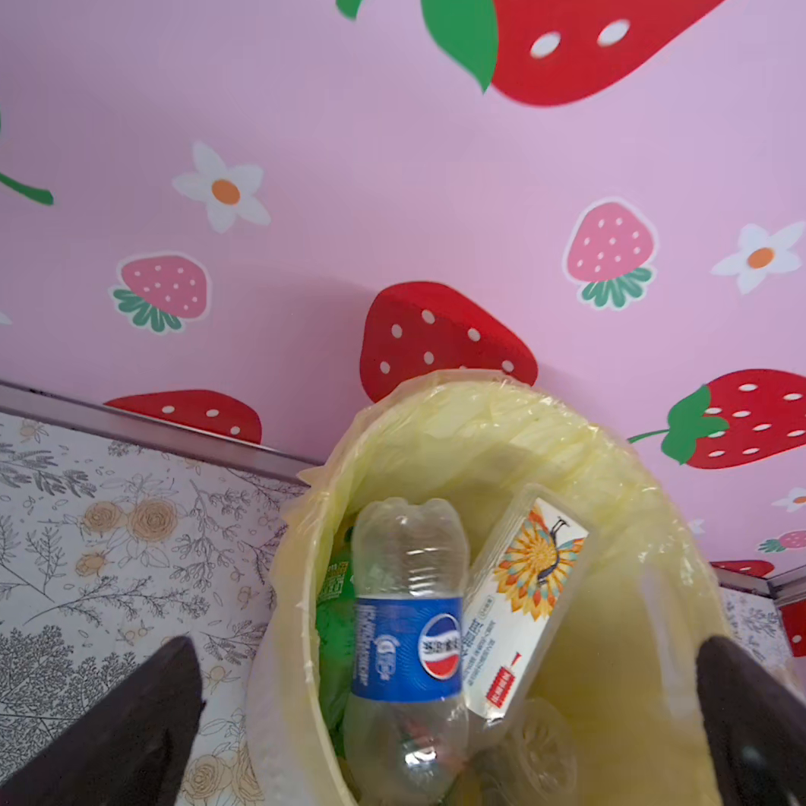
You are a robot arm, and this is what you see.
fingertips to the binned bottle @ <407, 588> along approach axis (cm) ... 12.1
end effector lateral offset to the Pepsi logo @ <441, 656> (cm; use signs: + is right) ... -0.4
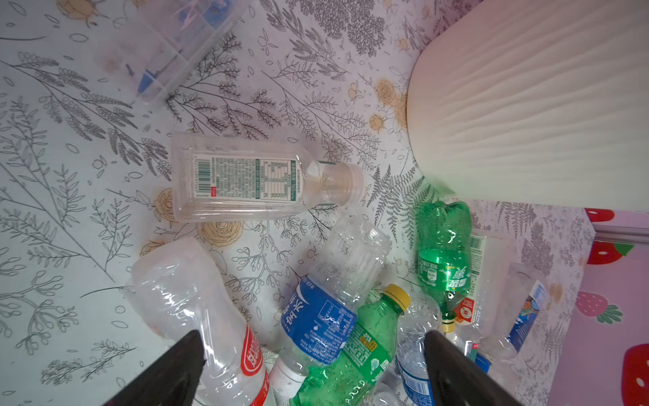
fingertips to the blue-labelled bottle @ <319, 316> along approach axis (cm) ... 7.6
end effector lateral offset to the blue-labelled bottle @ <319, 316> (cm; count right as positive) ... 0.6
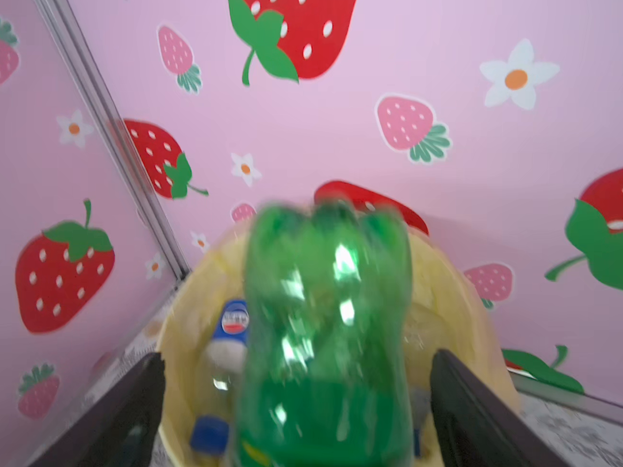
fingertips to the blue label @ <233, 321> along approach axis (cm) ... 16.0
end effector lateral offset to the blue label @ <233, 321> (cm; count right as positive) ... -5.8
